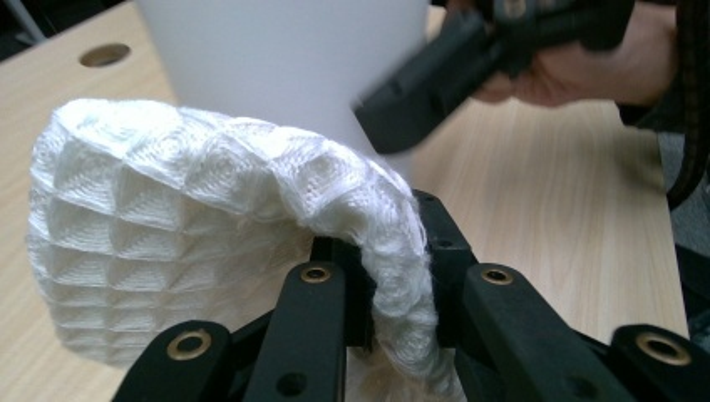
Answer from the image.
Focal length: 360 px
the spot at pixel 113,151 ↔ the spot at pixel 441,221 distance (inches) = 2.9
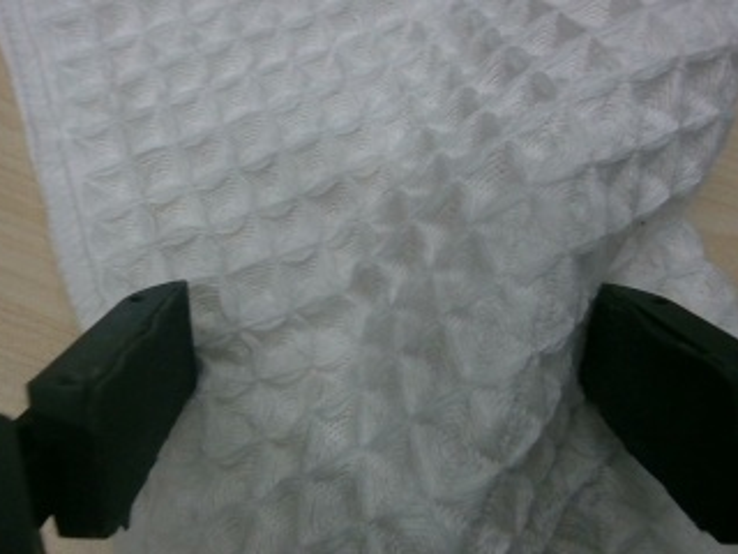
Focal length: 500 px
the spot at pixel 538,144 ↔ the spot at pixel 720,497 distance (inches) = 2.3
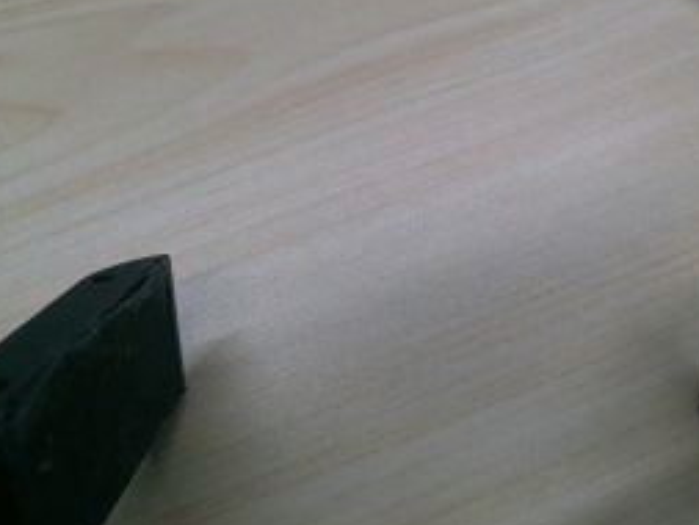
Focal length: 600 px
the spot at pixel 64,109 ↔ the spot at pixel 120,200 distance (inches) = 1.1
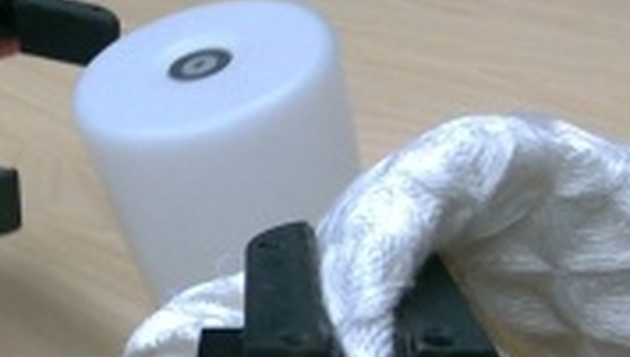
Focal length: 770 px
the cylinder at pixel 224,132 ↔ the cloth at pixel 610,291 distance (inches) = 4.7
